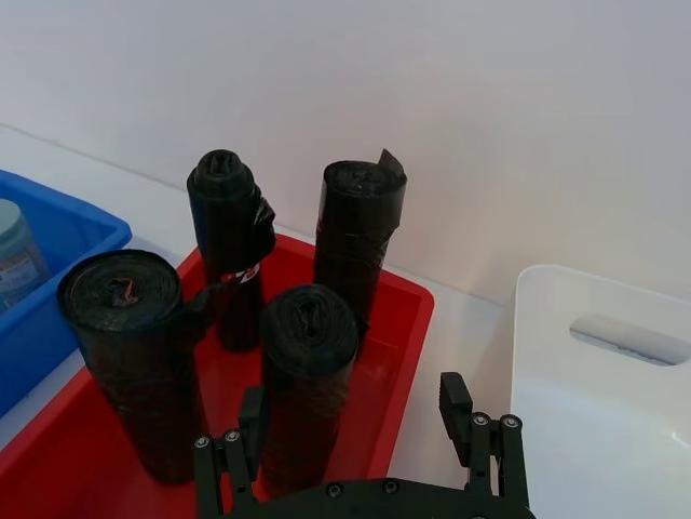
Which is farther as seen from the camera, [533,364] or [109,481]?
[533,364]

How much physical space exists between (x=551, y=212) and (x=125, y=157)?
44.3 centimetres

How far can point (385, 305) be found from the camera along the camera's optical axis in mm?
324

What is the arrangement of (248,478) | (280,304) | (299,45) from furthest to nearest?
(299,45) > (280,304) > (248,478)

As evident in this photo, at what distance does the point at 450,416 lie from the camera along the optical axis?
149 millimetres

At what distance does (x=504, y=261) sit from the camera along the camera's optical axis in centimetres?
38.1

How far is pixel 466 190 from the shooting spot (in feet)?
1.153

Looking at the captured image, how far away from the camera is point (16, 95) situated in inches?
18.99

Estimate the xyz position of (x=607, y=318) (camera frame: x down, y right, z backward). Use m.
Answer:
(0.041, 0.185, -0.295)

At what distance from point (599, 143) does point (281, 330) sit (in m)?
0.262

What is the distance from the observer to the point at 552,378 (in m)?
0.336

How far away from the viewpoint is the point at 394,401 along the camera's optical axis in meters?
0.248

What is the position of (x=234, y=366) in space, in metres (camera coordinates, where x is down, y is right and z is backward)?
(0.082, -0.083, -0.327)

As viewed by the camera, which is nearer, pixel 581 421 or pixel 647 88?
pixel 647 88

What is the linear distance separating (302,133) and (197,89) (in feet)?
0.354

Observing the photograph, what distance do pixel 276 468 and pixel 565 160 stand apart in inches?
11.03

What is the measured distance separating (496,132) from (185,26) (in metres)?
0.266

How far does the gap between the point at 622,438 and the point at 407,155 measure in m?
0.275

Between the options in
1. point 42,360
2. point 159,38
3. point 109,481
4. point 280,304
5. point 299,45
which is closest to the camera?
point 280,304

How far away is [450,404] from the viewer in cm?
15.0

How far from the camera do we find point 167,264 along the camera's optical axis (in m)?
0.179

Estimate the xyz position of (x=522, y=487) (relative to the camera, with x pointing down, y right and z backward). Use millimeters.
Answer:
(66, 52, -123)

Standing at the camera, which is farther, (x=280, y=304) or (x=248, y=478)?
(x=280, y=304)
